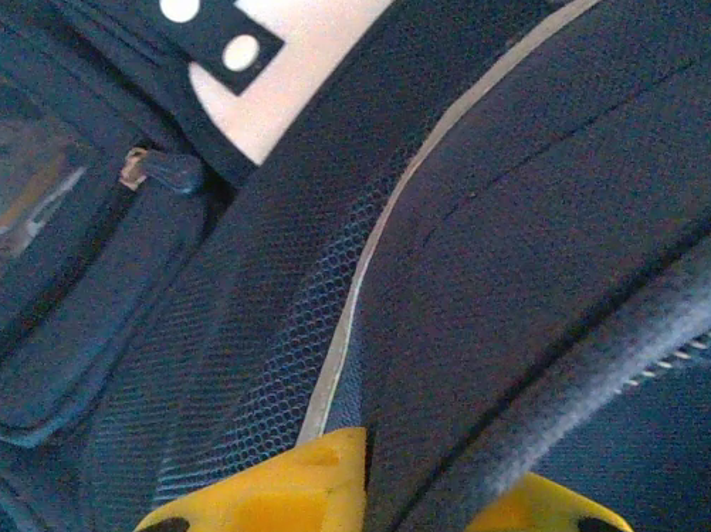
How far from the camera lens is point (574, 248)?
69mm

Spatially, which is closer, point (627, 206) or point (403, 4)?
point (627, 206)

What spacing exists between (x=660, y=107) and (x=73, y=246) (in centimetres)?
19.2

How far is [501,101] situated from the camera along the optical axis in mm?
98

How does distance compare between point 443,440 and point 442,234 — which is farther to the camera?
point 442,234

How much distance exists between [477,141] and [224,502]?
0.07 meters

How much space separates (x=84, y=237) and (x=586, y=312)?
0.19m

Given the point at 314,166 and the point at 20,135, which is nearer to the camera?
the point at 314,166

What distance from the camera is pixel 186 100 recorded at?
200 millimetres

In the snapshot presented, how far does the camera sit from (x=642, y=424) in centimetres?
18.4

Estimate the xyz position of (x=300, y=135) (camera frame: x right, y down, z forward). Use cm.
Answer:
(-1.8, -4.2, 17.8)

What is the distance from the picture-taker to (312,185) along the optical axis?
0.17 metres

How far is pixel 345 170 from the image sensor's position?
167mm

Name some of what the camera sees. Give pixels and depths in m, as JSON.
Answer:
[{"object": "navy fabric", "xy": [588, 195], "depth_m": 0.072}]

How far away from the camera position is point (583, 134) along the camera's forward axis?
7.9 centimetres

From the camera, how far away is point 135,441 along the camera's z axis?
0.563ft

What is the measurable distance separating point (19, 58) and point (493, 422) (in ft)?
0.81

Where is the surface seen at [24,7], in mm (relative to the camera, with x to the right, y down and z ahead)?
(-143, -111, 239)
